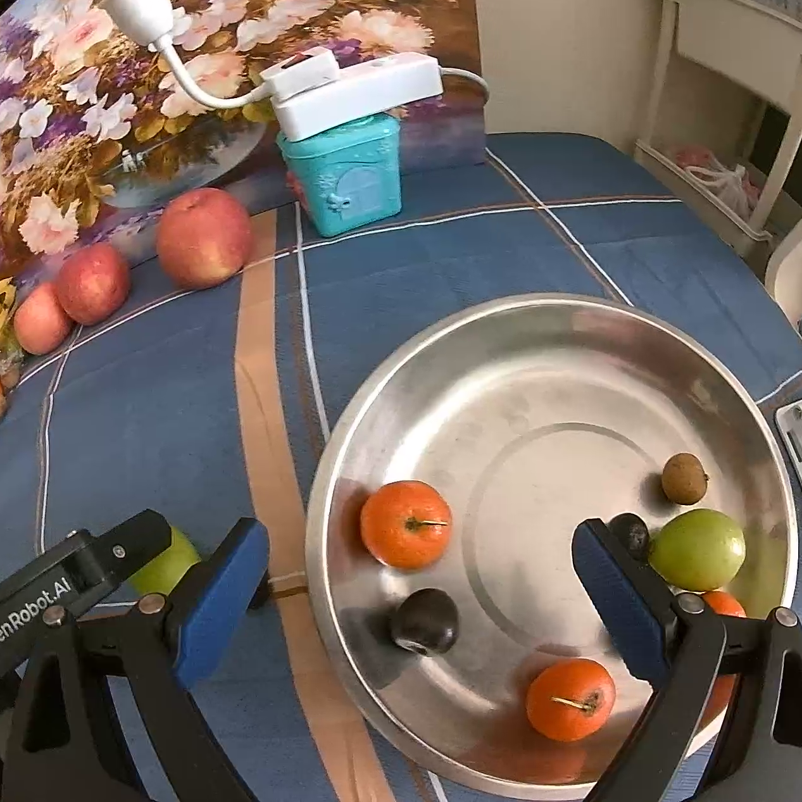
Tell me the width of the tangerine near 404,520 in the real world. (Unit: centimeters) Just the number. 3.6
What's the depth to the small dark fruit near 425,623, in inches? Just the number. 5.3
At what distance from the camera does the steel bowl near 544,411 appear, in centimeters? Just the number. 19.5
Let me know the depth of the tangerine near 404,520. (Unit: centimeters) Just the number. 14.4
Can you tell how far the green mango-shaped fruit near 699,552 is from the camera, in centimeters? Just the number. 12.6
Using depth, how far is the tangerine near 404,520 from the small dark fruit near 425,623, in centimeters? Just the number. 4.2
